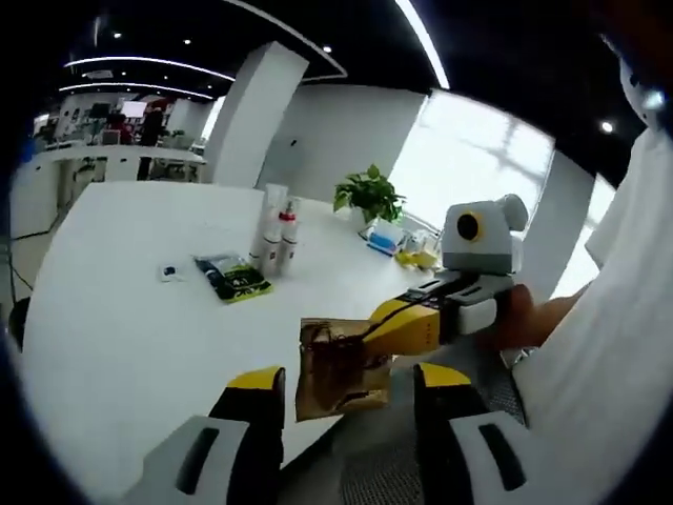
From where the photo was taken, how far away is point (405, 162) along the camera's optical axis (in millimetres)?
2406

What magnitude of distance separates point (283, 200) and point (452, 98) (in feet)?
9.451

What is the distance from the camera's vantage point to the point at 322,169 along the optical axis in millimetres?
2882

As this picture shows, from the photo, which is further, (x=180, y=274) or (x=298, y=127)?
(x=298, y=127)

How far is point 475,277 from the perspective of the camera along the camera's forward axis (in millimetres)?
179

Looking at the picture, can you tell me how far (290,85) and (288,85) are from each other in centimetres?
3.8

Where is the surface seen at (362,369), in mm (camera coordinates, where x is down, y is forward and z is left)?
(61, 122, -9)

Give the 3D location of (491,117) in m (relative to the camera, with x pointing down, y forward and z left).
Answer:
(-1.767, 1.761, -1.713)

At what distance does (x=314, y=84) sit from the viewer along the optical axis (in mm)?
2792

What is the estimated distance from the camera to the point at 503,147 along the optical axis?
1.783m

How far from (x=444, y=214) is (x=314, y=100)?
105.41 inches

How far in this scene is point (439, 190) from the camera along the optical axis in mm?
2259

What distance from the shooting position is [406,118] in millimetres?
2263

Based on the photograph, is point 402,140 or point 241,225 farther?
point 402,140

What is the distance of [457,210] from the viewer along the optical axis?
0.184 metres

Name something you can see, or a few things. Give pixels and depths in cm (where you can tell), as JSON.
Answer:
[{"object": "white table", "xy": [106, 326]}, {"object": "potted plant", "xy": [368, 194], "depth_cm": 110.8}, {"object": "green-and-black packet", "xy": [235, 279], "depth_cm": 37.5}, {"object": "brown foil sachet", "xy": [338, 368], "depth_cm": 11.6}, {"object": "small card", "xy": [169, 271], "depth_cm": 30.2}]

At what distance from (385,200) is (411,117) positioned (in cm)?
194.2

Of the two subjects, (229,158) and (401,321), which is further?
(229,158)
